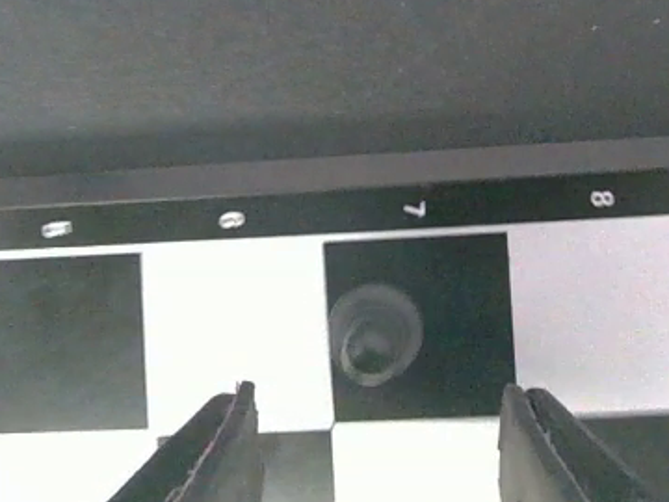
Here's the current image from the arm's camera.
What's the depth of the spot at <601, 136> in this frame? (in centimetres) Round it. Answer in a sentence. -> The distance from the camera to the spot at <601, 136> is 14cm.
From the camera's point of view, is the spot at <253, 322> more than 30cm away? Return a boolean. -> False
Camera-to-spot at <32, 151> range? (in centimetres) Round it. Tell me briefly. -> The camera is separated from the spot at <32, 151> by 15cm.
